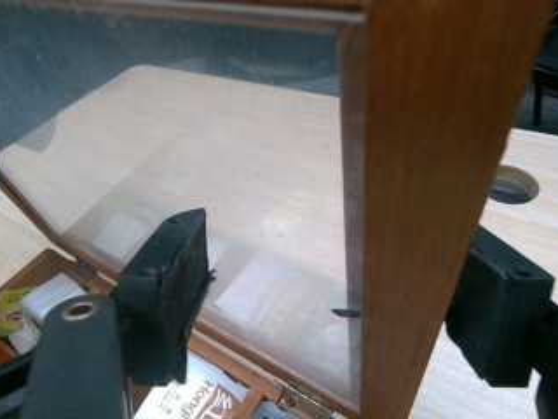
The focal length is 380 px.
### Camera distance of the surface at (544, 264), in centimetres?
26.7 centimetres

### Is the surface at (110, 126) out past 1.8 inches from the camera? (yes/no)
yes

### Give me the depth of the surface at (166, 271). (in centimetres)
7.0 centimetres

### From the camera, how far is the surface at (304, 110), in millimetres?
52 millimetres

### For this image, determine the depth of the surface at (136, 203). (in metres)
0.130 metres

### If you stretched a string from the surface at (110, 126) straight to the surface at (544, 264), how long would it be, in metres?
0.295 metres

